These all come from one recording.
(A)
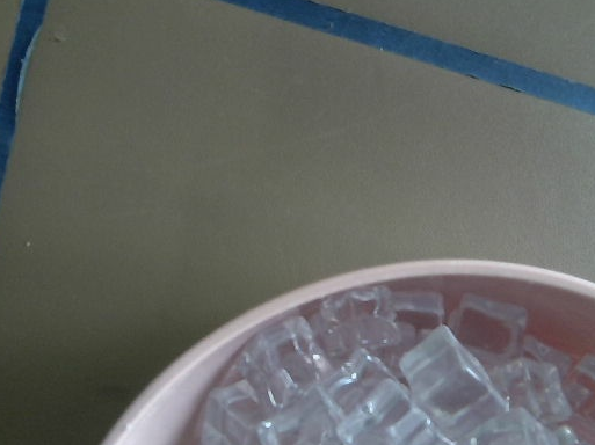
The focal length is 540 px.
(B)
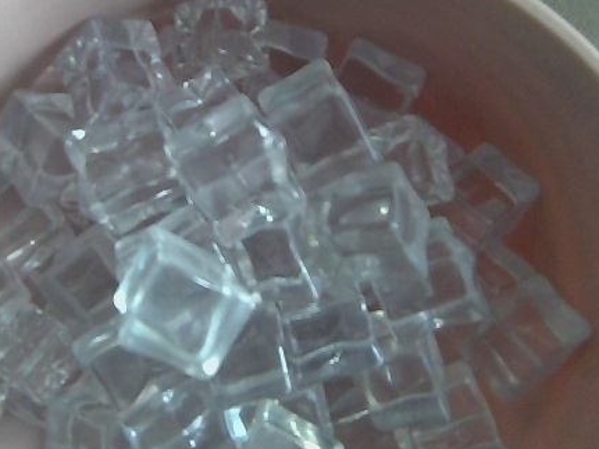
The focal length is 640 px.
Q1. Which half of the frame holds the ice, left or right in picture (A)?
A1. right

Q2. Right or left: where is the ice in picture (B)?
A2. left

